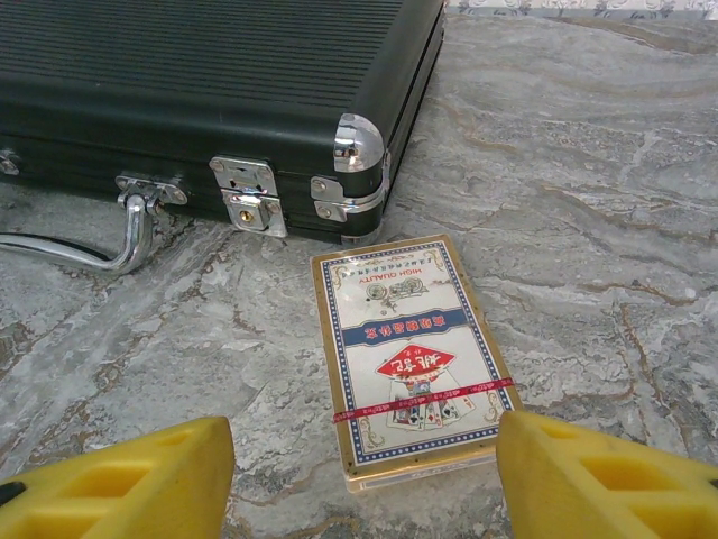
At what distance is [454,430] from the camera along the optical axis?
0.13 meters

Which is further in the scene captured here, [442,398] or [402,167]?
[402,167]

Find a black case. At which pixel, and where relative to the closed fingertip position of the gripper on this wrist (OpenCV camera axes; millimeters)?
[202,90], offset (-66, -109, 85)

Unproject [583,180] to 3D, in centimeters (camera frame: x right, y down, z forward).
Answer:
(11.8, -4.7, 23.0)

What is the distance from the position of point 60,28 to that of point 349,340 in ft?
0.72

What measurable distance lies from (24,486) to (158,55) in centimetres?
19.1

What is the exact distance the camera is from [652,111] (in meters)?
0.27

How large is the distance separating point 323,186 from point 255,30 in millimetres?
100

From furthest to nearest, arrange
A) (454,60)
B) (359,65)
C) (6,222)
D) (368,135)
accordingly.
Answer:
(454,60)
(6,222)
(359,65)
(368,135)

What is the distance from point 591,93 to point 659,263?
14.2cm

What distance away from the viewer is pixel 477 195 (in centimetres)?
22.4

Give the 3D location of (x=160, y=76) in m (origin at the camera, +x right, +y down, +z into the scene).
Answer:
(-0.085, -0.083, 0.186)

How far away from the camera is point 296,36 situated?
204mm

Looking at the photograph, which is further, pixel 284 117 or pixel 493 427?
pixel 284 117

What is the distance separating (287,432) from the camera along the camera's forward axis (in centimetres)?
15.4

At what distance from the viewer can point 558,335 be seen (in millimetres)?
173

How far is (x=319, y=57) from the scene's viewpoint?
19.0 centimetres

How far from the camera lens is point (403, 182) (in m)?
0.23
